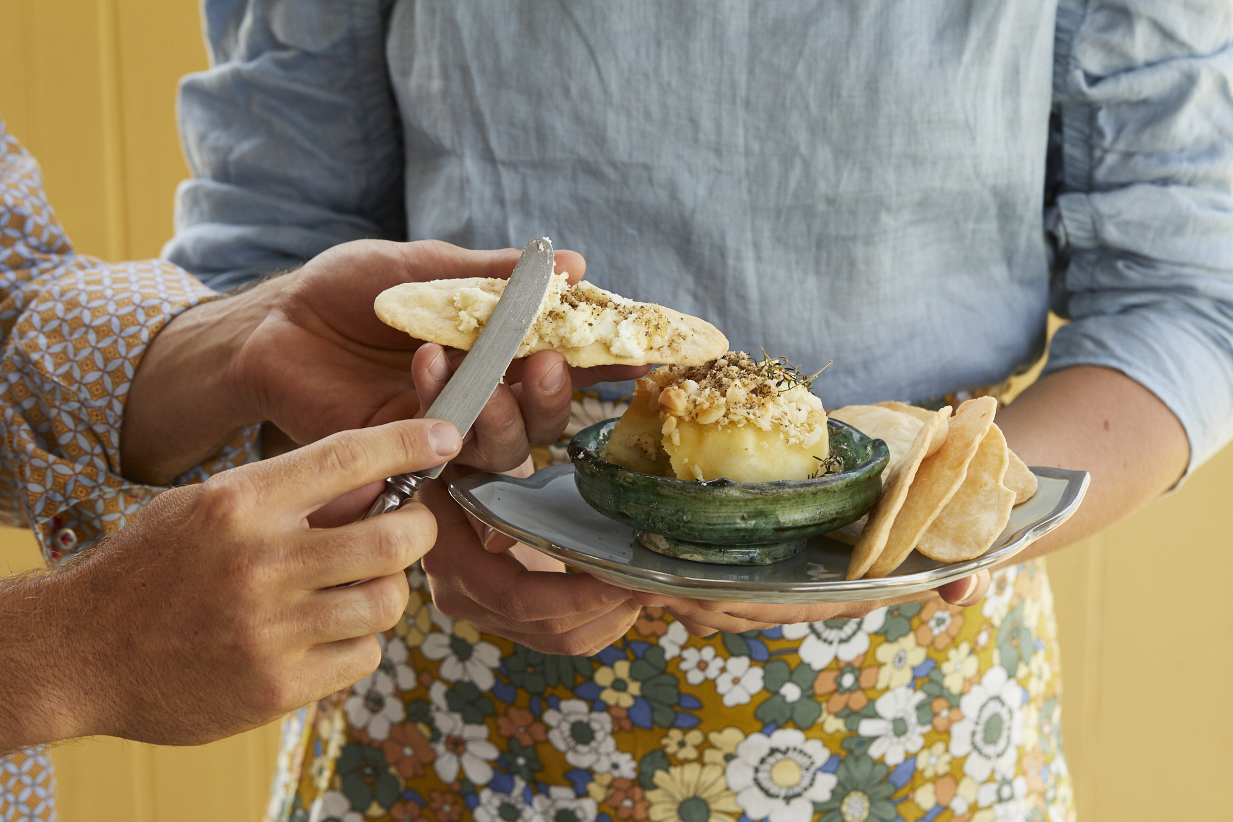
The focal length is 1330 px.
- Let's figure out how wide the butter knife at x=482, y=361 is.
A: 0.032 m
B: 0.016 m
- B
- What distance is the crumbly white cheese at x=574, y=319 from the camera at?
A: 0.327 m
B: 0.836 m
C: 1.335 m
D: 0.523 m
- D
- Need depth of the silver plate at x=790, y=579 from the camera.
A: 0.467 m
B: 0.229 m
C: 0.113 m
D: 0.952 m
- A
